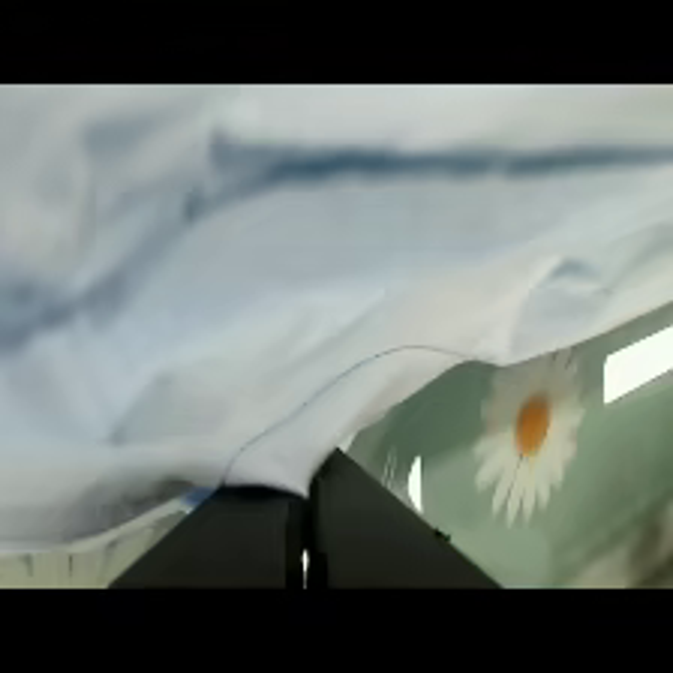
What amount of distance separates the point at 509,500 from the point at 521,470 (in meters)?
0.021

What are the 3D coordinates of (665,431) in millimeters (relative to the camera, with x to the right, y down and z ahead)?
(293, 69, 601)

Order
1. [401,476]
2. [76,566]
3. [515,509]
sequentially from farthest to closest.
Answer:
1. [515,509]
2. [401,476]
3. [76,566]

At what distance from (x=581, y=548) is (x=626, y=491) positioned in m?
0.069

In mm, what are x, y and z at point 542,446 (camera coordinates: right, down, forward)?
(153, 66, 484)

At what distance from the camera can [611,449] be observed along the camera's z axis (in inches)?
21.55

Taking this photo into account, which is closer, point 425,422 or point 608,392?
point 425,422

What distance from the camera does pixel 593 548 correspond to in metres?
0.549

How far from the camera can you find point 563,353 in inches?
19.04

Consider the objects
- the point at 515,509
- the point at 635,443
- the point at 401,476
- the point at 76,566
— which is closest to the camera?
the point at 76,566

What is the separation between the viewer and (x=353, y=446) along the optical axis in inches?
14.71

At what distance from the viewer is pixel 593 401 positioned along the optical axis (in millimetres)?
518

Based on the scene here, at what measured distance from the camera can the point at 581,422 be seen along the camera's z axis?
513mm

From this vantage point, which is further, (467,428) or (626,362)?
(626,362)

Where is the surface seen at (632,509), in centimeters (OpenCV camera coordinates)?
(25.7, 13.1, 58.3)

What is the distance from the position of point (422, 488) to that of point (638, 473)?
262 mm

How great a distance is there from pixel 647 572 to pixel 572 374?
238mm

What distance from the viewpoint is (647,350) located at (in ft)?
1.833

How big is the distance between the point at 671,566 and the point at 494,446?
1.009 feet

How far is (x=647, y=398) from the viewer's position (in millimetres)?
571

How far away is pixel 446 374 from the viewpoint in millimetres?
410

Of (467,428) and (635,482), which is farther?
(635,482)

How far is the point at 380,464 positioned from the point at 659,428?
0.322 m
